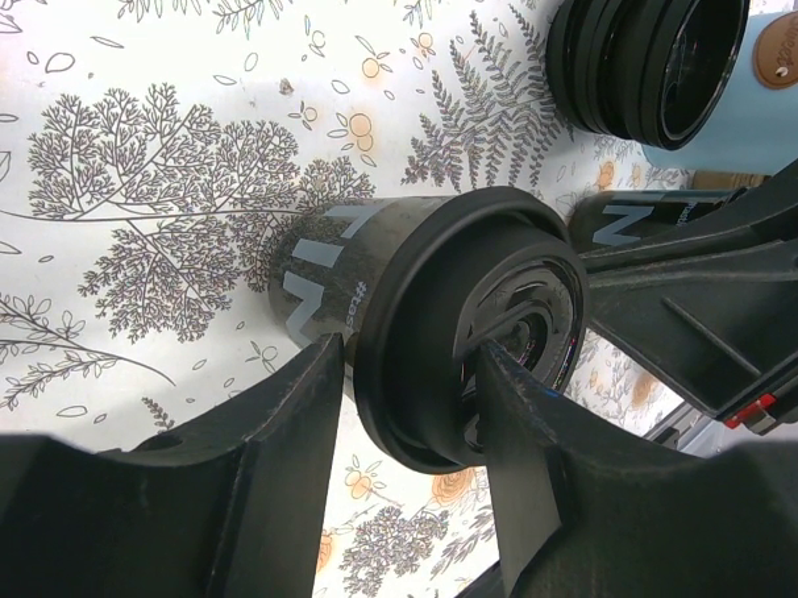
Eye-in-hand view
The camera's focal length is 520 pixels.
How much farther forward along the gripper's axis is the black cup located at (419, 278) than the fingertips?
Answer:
0.9cm
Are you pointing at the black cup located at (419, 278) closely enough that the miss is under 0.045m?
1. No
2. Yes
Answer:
2. Yes
